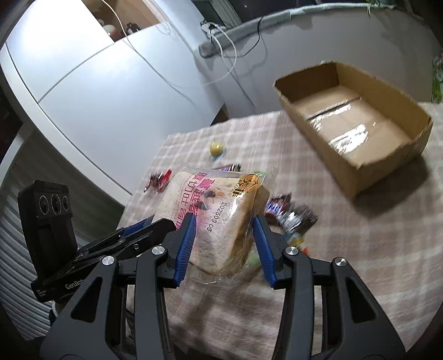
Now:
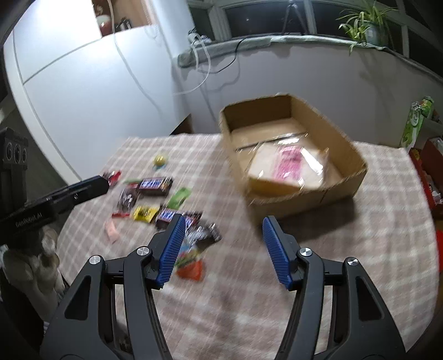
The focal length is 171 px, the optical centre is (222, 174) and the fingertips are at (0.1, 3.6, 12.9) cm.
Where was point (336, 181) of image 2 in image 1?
[405, 140]
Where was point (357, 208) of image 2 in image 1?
[428, 165]
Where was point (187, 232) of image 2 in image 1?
[283, 218]
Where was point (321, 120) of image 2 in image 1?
[375, 80]
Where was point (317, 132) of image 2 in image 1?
[372, 94]
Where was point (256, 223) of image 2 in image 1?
[353, 194]
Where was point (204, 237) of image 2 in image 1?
[299, 221]
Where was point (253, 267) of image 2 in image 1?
[358, 243]
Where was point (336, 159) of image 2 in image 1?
[398, 119]
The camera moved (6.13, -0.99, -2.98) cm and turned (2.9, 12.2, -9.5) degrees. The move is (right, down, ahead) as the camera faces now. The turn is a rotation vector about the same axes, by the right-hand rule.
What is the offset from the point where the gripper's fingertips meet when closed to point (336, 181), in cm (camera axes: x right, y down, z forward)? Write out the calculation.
Same point in image 1: (405, 140)
Lens distortion: too large to triangulate
Estimated depth ≈ 21.3 cm
Right of the camera ≈ 16.9 cm
Down from the camera ≈ 1.0 cm
Offset = (right, down, depth) - fingertips = (16.9, 1.0, 21.3) - (0.1, 3.6, 12.9) = (16.8, -2.6, 8.4) cm
Between the fingers? no
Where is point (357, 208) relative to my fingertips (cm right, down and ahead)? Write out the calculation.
Same point in image 1: (428, 165)
Lens distortion: too large to triangulate
Estimated depth ≈ 18.0 cm
Right of the camera ≈ 18.8 cm
Down from the camera ≈ 4.8 cm
Offset = (right, down, depth) - fingertips = (18.8, 4.8, 18.0) - (0.1, 3.6, 12.9) = (18.7, 1.2, 5.1) cm
Between the fingers? no
